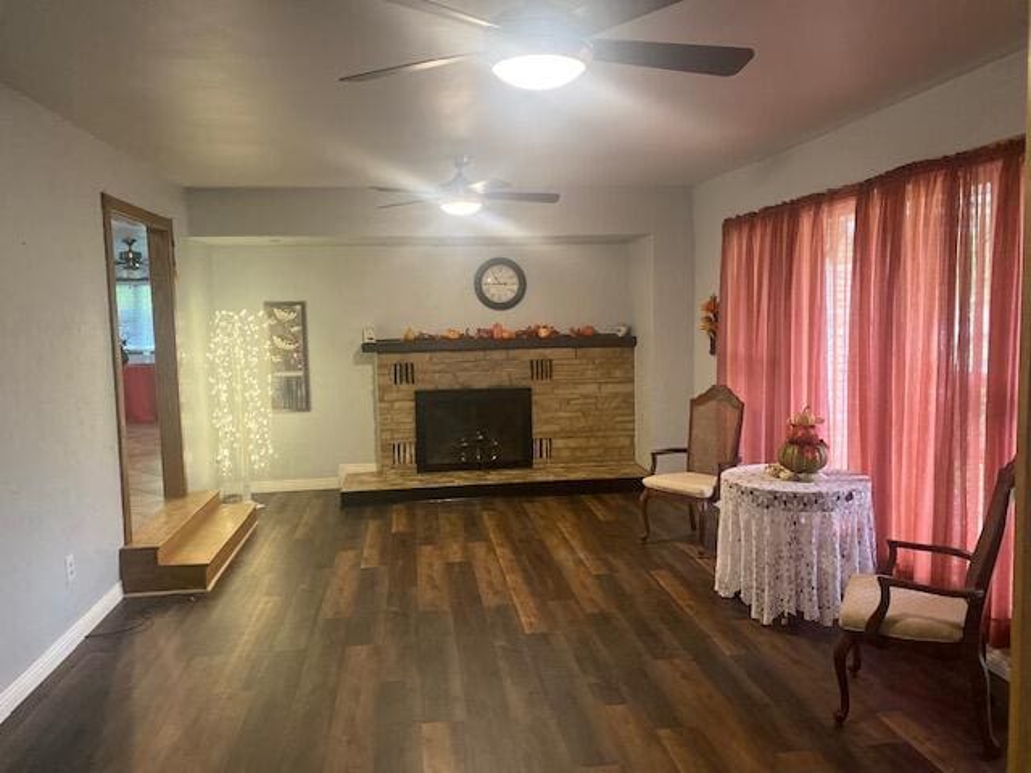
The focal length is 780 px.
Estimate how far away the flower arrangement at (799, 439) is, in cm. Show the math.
Edges: (804, 407), (804, 479)
Actual size ~ 36.4 cm
Size in the image = 479 - 407 = 72 px
Distance from the camera = focal length * actual size / size in the image = 780 * 36.4 / 72 = 394.3 cm
